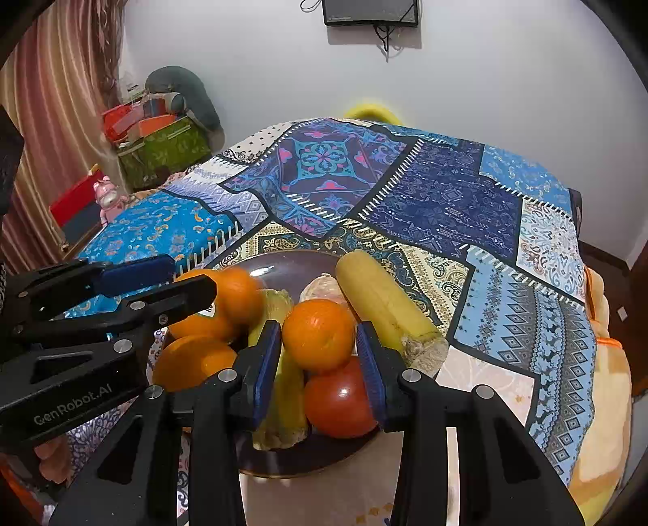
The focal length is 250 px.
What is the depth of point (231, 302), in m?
0.158
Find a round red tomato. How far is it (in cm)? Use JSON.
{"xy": [336, 400], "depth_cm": 11.4}
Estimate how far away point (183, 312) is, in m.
0.101
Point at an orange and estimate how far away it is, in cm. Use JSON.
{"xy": [318, 331], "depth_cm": 11.0}
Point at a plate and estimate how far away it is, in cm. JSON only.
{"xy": [291, 271], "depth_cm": 22.9}
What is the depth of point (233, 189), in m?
0.332
